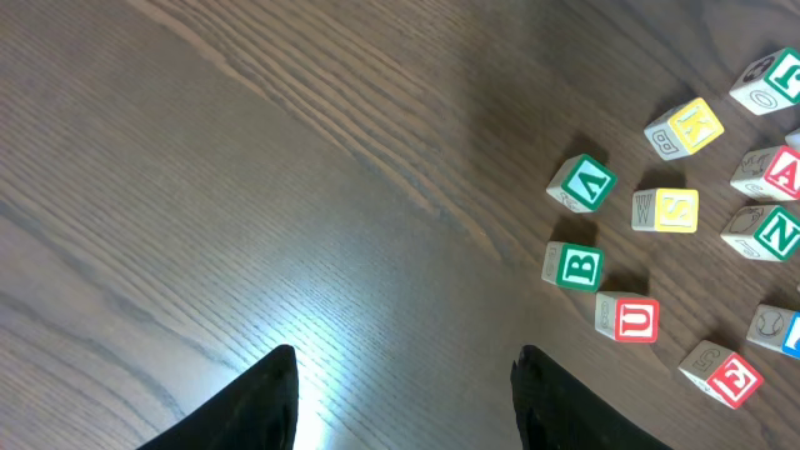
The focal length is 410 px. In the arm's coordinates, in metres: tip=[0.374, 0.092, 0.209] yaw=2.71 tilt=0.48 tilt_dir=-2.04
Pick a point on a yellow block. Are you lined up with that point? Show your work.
Yellow block: at (695, 125)
Going straight down, the gripper lands at: (395, 275)
Error right in the picture ≈ 0.208 m
Error up in the picture ≈ 0.109 m
Picture right, in the arm's axes = (cos(yaw), sin(yaw)) = (cos(2.71), sin(2.71)) = (-0.908, 0.418)
Picture up, in the arm's axes = (-sin(yaw), cos(yaw)) = (-0.418, -0.908)
Move = error right · picture right + error up · picture up = 0.208 · (-0.908, 0.418) + 0.109 · (-0.418, -0.908) = (-0.234, -0.012) m
New position = tip + move = (0.374, 0.092) + (-0.234, -0.012) = (0.140, 0.080) m
Length of the move = √((-0.234)² + (-0.012)²) = 0.234 m
Lined up (within 0.02 m)? 0.234 ≥ 0.02, so no
